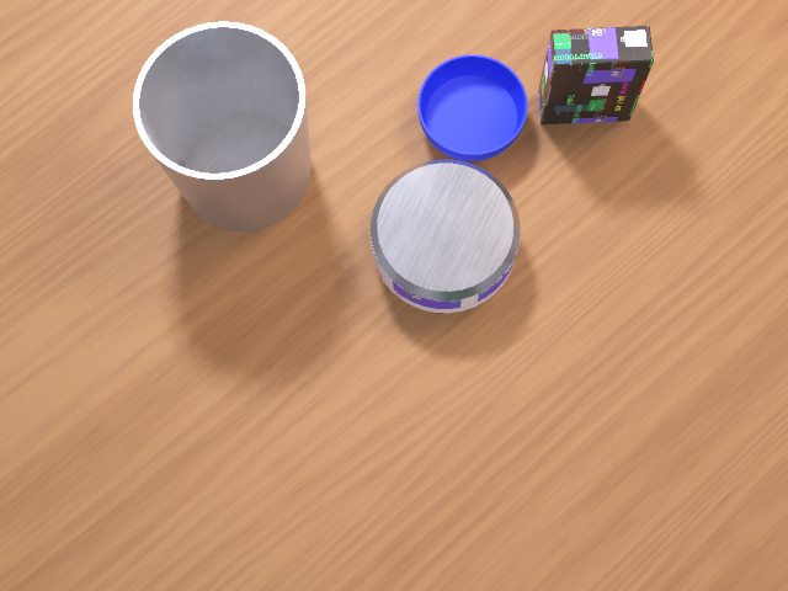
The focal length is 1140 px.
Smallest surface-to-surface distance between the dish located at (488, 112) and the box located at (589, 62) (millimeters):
10
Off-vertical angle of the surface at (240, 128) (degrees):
90
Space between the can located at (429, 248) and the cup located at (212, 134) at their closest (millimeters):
45
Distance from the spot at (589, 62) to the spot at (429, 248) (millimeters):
134
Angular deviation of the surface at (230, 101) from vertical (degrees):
4
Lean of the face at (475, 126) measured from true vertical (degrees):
90
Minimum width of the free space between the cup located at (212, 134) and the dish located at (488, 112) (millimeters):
67
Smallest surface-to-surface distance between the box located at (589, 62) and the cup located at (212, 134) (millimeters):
137
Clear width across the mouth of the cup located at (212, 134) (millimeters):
84
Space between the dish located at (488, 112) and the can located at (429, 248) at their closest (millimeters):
8
